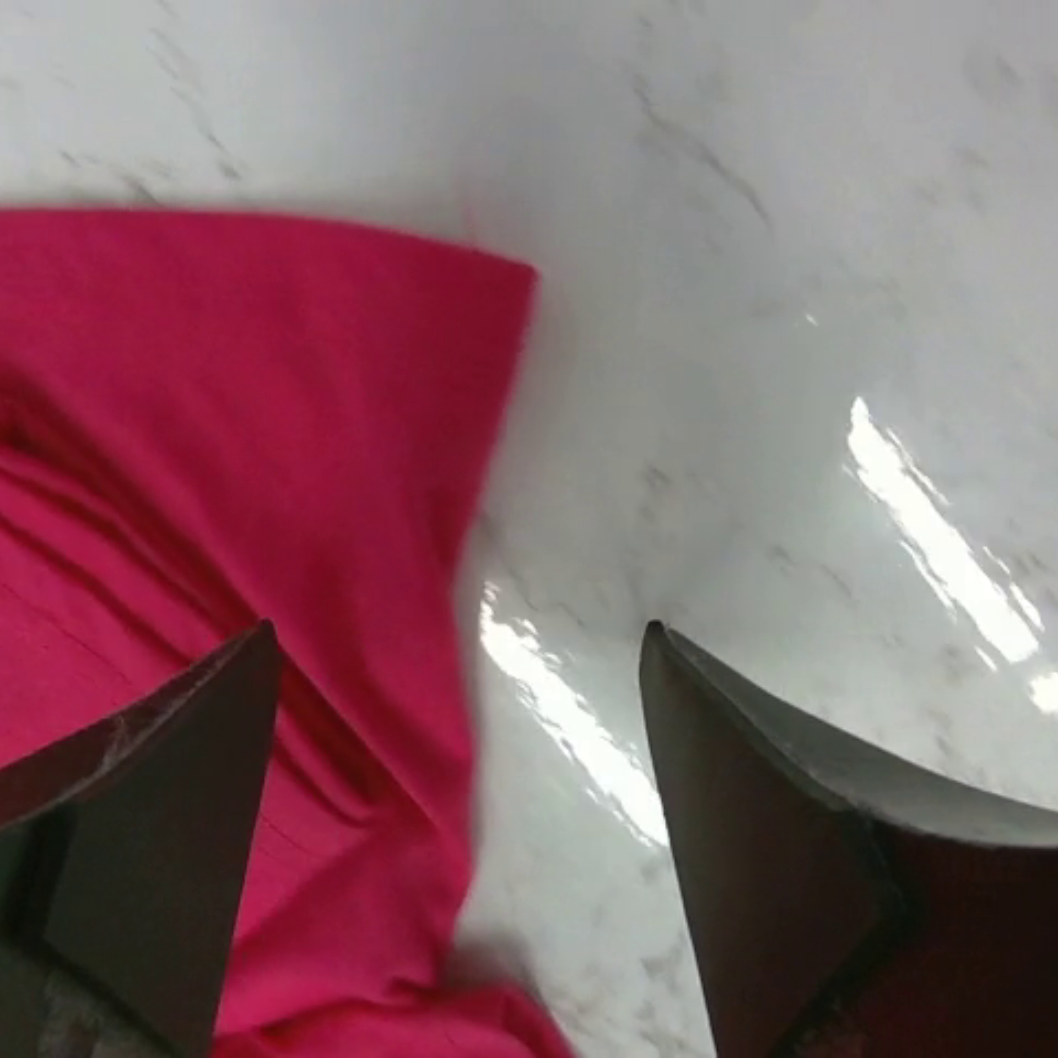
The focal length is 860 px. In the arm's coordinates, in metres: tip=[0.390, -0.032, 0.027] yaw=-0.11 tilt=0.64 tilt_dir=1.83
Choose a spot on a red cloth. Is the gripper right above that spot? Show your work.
Red cloth: pixel (78, 441)
Spot straight below the gripper: (477, 619)
Gap right in the picture ≈ -0.077 m
Gap up in the picture ≈ 0.033 m
Picture right, in the arm's axes = (cos(yaw), sin(yaw)) = (cos(-0.11), sin(-0.11)) = (0.994, -0.110)
Picture up, in the arm's axes = (-sin(yaw), cos(yaw)) = (0.110, 0.994)
Move = gap right * picture right + gap up * picture up = -0.077 * (0.994, -0.110) + 0.033 * (0.110, 0.994) = (-0.073, 0.041) m
New position = tip + move = (0.390, -0.032) + (-0.073, 0.041) = (0.317, 0.009) m
Length of the move = sqrt((-0.073)^2 + 0.041^2) = 0.084 m
Lined up (within 0.02 m)? 0.084 >= 0.02, so no
